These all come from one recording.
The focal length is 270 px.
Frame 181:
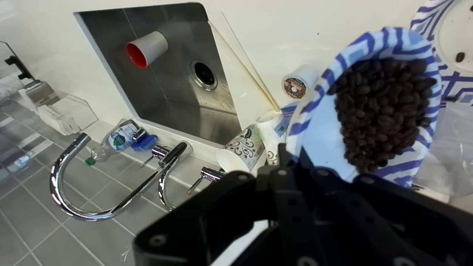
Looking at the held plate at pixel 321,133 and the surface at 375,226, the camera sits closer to the surface at 375,226.
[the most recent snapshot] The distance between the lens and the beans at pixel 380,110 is 18.0 centimetres.
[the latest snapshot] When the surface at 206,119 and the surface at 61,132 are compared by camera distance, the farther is the surface at 61,132.
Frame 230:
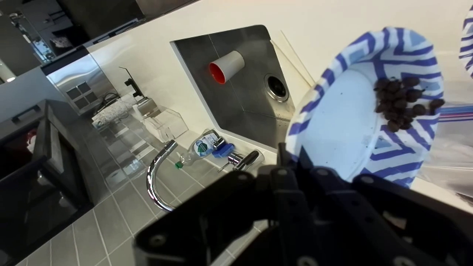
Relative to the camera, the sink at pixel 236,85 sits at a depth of 116.6 centimetres.
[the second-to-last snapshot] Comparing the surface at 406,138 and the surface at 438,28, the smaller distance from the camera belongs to the surface at 406,138.
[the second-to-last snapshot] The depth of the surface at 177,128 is 98.3 centimetres.
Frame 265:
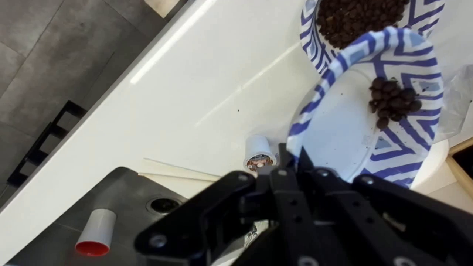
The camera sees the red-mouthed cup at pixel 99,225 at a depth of 78.8 centimetres.
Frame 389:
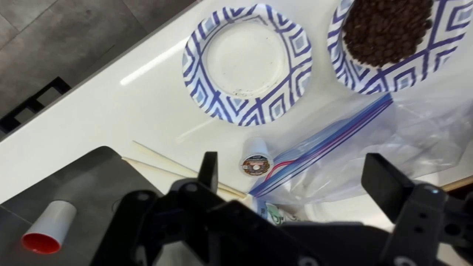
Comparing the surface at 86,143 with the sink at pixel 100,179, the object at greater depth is the sink at pixel 100,179.
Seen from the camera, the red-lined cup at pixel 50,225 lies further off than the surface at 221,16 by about 37.6 centimetres.
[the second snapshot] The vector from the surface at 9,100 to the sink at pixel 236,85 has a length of 225.9 centimetres.
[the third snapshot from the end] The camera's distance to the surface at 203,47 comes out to 108.8 centimetres.
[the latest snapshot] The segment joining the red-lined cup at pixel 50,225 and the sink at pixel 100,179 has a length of 16.5 centimetres.
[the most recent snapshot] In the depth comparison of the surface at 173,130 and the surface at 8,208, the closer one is the surface at 173,130.
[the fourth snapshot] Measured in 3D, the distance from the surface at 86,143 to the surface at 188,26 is 24.7 centimetres.
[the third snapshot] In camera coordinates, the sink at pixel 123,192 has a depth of 78.5 centimetres.
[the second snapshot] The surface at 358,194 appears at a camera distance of 10.3 centimetres.
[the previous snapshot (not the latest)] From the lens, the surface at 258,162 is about 40.4 centimetres away.
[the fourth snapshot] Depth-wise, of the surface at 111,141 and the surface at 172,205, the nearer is the surface at 172,205.
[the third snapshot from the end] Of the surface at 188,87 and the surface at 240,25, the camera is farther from the surface at 188,87.
